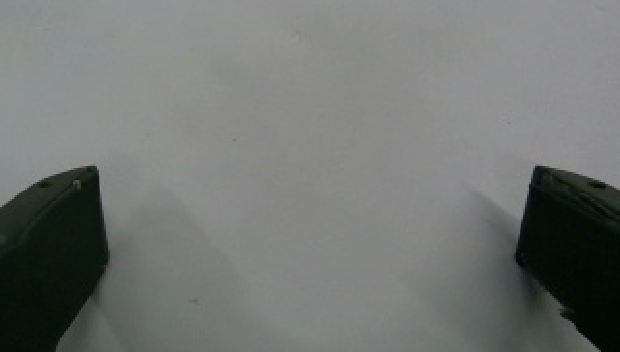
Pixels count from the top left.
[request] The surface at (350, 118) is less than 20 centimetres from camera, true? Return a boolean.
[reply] true
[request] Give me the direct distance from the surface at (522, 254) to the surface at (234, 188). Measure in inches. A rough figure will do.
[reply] 3 inches
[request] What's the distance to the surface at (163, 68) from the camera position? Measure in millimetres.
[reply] 114 millimetres
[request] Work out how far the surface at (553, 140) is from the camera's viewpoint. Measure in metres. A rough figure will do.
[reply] 0.11 metres
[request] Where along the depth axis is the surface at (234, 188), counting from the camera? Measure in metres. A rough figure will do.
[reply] 0.10 metres
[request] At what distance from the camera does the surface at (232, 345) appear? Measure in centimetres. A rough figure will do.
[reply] 9 centimetres
